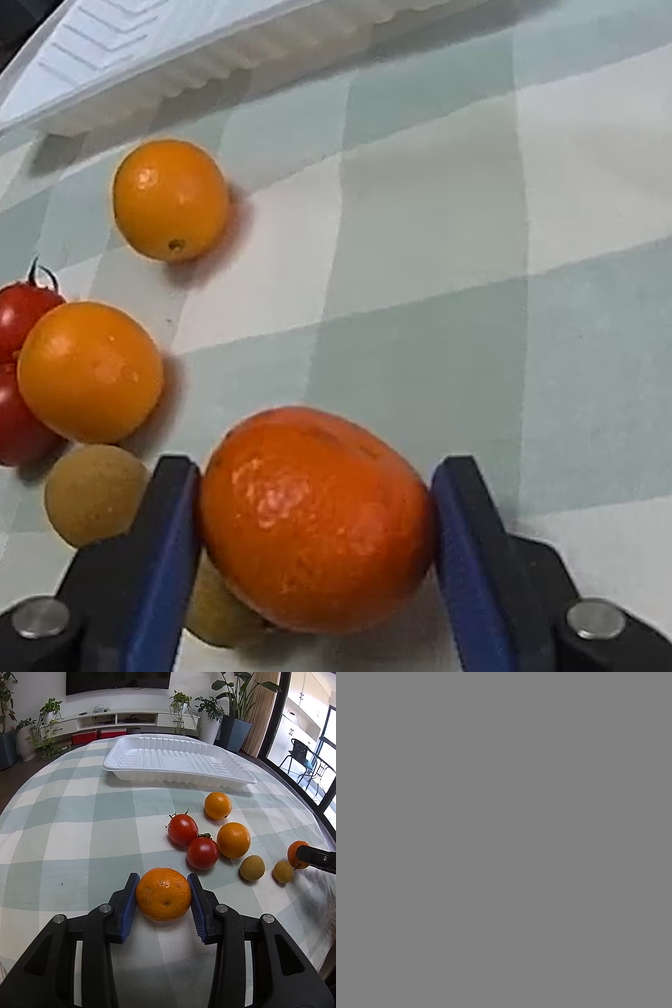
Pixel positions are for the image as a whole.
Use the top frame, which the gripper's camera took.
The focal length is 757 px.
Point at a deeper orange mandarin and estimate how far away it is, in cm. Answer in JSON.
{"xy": [314, 518], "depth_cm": 10.0}
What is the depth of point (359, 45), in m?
0.246
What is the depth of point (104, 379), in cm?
18.0
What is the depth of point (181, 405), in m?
0.194
